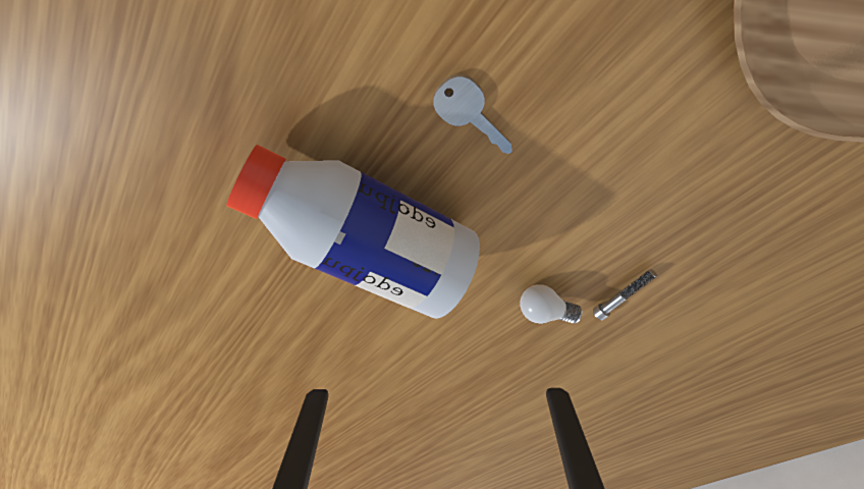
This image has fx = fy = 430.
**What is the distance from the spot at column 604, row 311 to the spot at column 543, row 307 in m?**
Approximately 0.05 metres.

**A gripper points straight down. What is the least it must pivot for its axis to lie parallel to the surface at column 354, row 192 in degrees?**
Approximately 16°.

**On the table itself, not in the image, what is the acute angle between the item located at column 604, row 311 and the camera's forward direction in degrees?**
Approximately 27°.

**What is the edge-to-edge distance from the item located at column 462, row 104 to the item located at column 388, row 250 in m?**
Approximately 0.04 metres.

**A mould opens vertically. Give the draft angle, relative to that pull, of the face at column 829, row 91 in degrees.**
Approximately 69°.

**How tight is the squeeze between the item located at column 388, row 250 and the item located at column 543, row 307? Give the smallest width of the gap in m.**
Approximately 0.06 metres.

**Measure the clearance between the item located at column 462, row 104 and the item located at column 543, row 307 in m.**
Approximately 0.09 metres.

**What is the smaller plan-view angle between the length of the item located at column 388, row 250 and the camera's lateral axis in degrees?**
Approximately 33°.

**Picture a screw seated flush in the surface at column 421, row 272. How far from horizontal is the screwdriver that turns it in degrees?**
Approximately 62°.

